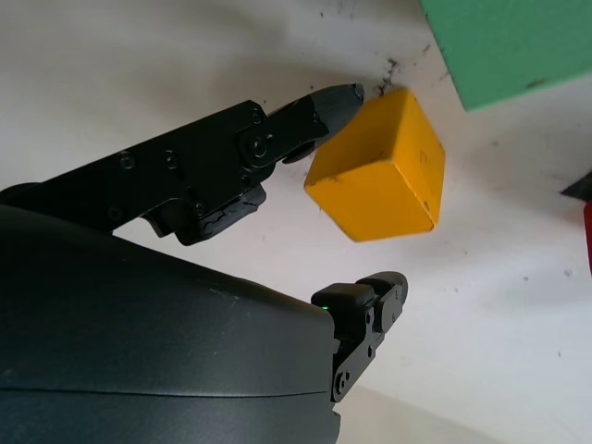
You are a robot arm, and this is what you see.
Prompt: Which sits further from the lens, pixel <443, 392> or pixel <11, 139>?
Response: pixel <443, 392>

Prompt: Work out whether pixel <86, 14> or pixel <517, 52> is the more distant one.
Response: It would be pixel <86, 14>.

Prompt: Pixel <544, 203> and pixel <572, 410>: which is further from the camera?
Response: Probably pixel <572, 410>.

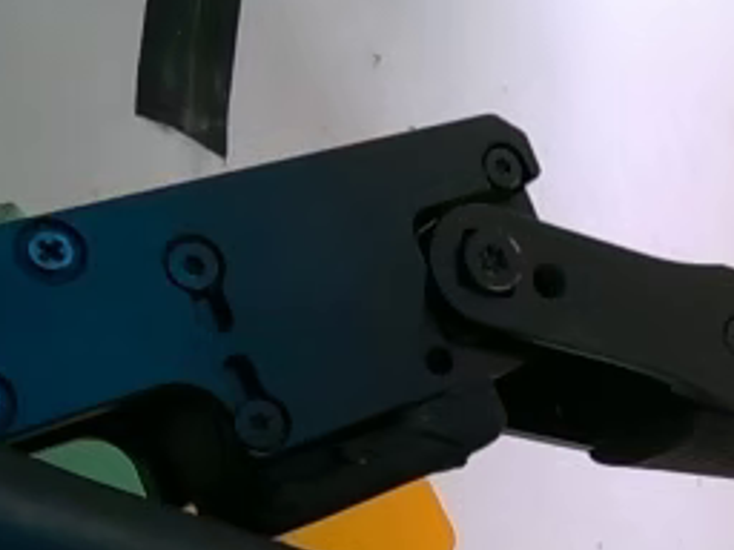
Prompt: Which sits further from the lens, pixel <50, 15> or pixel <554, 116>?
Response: pixel <554, 116>

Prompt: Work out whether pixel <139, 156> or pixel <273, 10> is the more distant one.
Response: It would be pixel <273, 10>.

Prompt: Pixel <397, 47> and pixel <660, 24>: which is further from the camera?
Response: Probably pixel <660, 24>.

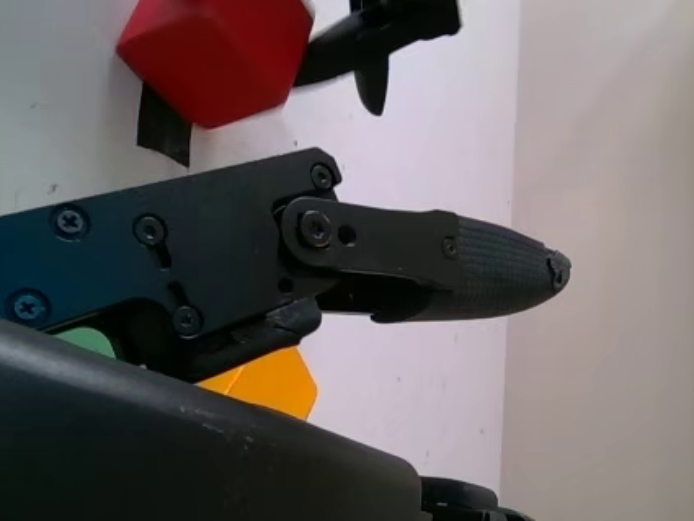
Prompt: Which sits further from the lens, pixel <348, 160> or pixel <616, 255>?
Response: pixel <616, 255>

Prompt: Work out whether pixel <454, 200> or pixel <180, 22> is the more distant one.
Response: It would be pixel <454, 200>.

